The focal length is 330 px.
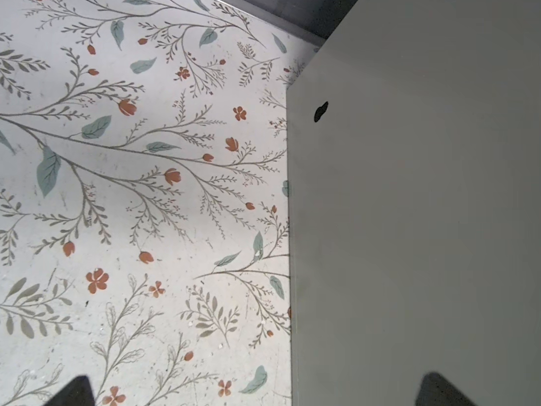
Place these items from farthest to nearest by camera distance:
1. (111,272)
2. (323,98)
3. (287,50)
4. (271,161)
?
(287,50), (271,161), (323,98), (111,272)

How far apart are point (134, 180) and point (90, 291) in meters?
0.093

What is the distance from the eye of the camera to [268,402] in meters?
0.280

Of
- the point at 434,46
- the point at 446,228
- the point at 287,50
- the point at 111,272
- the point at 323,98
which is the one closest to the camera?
the point at 446,228

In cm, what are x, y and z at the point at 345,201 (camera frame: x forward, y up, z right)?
(27.3, 0.1, 6.1)

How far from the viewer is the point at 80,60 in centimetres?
29.8

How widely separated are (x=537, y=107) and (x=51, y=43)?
360 mm

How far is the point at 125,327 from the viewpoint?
9.75 inches

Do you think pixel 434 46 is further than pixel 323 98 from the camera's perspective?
No

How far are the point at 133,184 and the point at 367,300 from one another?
0.210m

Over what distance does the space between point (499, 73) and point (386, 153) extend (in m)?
0.079

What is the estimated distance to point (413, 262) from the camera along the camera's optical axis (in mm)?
206

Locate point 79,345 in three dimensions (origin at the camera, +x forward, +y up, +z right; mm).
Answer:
(230, -95, -137)

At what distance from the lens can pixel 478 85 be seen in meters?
0.188

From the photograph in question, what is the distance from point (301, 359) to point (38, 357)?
0.655 ft

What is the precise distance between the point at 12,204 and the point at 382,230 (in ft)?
0.886

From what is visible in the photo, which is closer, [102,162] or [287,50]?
[102,162]

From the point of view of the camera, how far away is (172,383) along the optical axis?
0.823 feet

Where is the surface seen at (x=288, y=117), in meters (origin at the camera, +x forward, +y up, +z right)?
(0.390, 0.094, 0.020)

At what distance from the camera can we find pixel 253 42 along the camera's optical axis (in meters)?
0.411

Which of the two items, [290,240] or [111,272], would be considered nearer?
[111,272]

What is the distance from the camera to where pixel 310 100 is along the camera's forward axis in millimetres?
352

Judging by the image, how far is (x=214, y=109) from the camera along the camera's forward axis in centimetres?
35.2
